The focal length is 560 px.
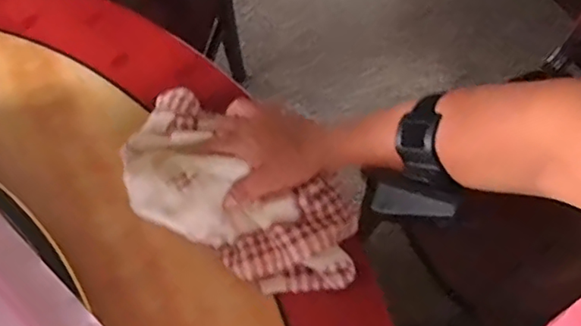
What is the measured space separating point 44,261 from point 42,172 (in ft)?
0.36

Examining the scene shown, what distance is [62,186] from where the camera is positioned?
0.56 metres

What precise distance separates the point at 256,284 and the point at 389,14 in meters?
1.14

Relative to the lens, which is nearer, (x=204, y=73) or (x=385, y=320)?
(x=385, y=320)

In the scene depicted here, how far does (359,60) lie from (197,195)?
45.41 inches

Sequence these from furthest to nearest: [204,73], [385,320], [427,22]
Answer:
[427,22], [204,73], [385,320]

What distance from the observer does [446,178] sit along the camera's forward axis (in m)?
0.42

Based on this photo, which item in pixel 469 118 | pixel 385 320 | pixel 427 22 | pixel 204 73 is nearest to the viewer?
pixel 469 118

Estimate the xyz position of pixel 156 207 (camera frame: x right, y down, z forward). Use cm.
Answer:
(-11.9, 4.0, 49.9)

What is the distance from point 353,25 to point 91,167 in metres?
1.09

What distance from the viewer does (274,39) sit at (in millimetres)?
1594

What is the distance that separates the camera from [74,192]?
0.56m

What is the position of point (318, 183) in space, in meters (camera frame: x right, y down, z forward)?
(0.026, 0.019, 0.517)

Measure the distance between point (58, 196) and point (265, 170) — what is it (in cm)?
21.1

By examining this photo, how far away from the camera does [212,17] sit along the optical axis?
127.9 centimetres

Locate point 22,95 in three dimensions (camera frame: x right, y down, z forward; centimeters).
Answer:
(-28.5, -7.2, 59.4)

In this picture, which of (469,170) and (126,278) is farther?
(126,278)

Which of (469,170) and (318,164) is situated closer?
(469,170)

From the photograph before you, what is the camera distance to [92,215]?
0.55 meters

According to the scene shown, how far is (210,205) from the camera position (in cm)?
51.0

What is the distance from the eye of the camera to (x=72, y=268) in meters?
0.51

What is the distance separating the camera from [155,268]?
1.724 feet

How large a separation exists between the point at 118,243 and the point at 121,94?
0.559ft
